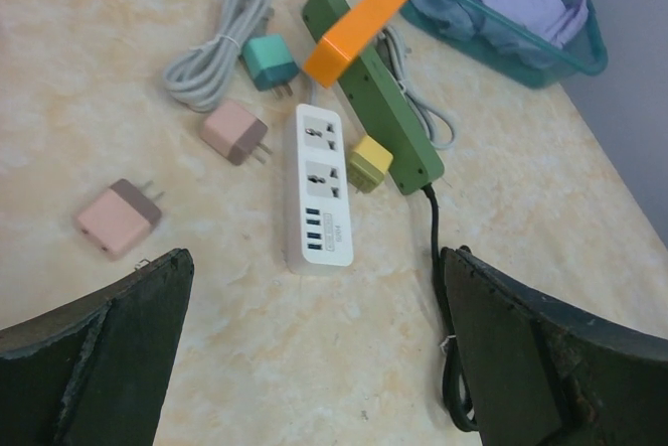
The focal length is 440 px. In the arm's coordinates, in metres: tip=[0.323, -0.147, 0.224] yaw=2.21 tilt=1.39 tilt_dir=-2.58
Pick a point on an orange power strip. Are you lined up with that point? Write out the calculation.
Orange power strip: at (352, 32)
Going straight down, the gripper lands at: (209, 359)
Error right in the picture ≈ 0.077 m
Error up in the picture ≈ 0.266 m
Picture right, in the arm's axes = (cos(yaw), sin(yaw)) = (cos(2.21), sin(2.21)) = (-0.597, 0.803)
Picture up, in the arm's axes = (-sin(yaw), cos(yaw)) = (-0.803, -0.597)
Move = error right × picture right + error up × picture up = 0.077 × (-0.597, 0.803) + 0.266 × (-0.803, -0.597) = (-0.260, -0.097) m
Goal = tip + move = (0.323, -0.147) + (-0.260, -0.097) = (0.063, -0.244) m
Distance to move = √((-0.260)² + (-0.097)²) = 0.278 m
Lined up (within 0.02 m)? 0.278 ≥ 0.02, so no
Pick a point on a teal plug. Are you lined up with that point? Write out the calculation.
Teal plug: at (273, 67)
Going straight down, the gripper lands at: (209, 359)
Error right in the picture ≈ 0.022 m
Error up in the picture ≈ 0.265 m
Picture right, in the arm's axes = (cos(yaw), sin(yaw)) = (cos(2.21), sin(2.21)) = (-0.597, 0.803)
Picture up, in the arm's axes = (-sin(yaw), cos(yaw)) = (-0.803, -0.597)
Move = error right × picture right + error up × picture up = 0.022 × (-0.597, 0.803) + 0.265 × (-0.803, -0.597) = (-0.226, -0.141) m
Goal = tip + move = (0.323, -0.147) + (-0.226, -0.141) = (0.097, -0.288) m
Distance to move = √((-0.226)² + (-0.141)²) = 0.266 m
Lined up (within 0.02 m)? 0.266 ≥ 0.02, so no
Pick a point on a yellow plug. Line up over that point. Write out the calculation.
Yellow plug: at (370, 158)
Going straight down, the gripper lands at: (209, 359)
Error right in the picture ≈ 0.130 m
Error up in the picture ≈ 0.194 m
Picture right, in the arm's axes = (cos(yaw), sin(yaw)) = (cos(2.21), sin(2.21)) = (-0.597, 0.803)
Picture up, in the arm's axes = (-sin(yaw), cos(yaw)) = (-0.803, -0.597)
Move = error right × picture right + error up × picture up = 0.130 × (-0.597, 0.803) + 0.194 × (-0.803, -0.597) = (-0.233, -0.011) m
Goal = tip + move = (0.323, -0.147) + (-0.233, -0.011) = (0.090, -0.158) m
Distance to move = √((-0.233)² + (-0.011)²) = 0.233 m
Lined up before the move (within 0.02 m)? 0.233 ≥ 0.02, so no
